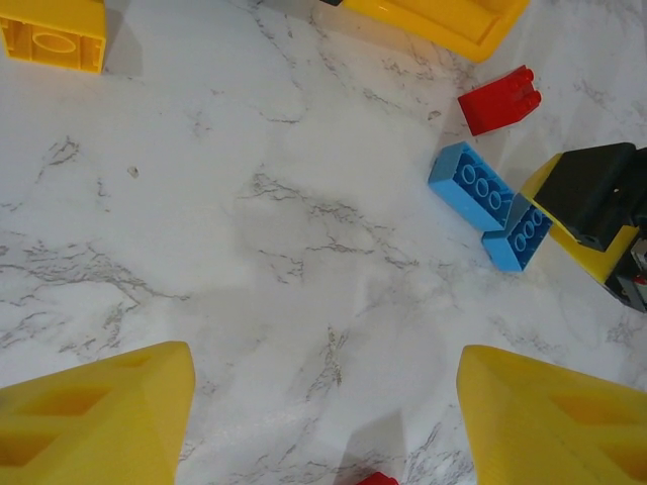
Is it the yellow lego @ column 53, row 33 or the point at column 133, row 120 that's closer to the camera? yellow lego @ column 53, row 33
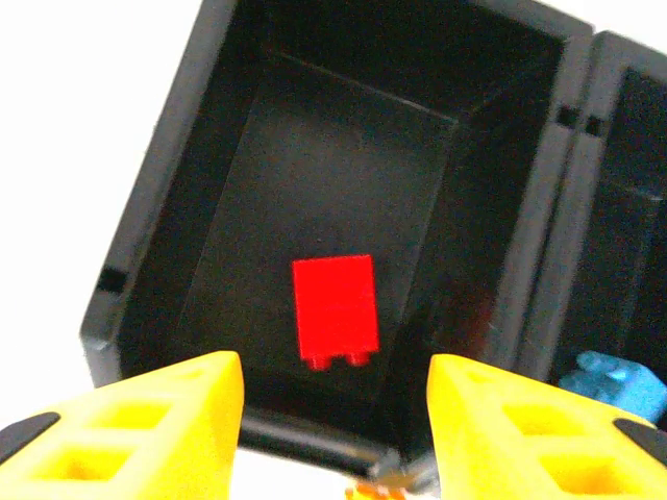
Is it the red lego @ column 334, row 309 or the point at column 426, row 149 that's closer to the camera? red lego @ column 334, row 309
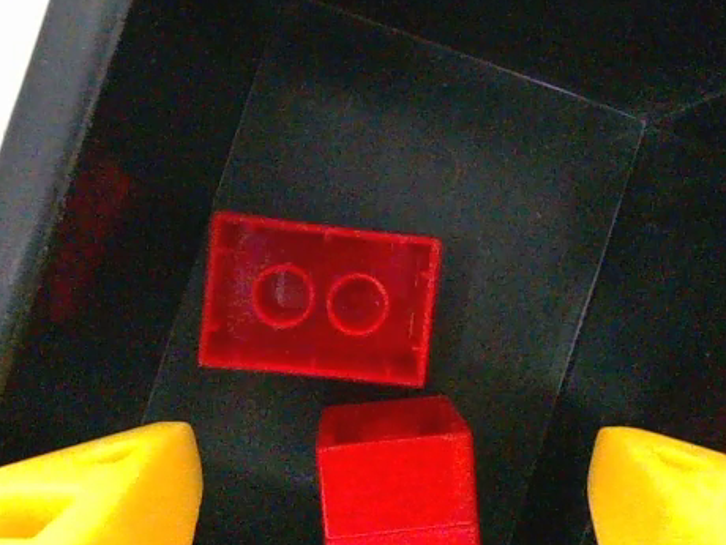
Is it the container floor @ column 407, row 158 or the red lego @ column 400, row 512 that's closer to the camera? red lego
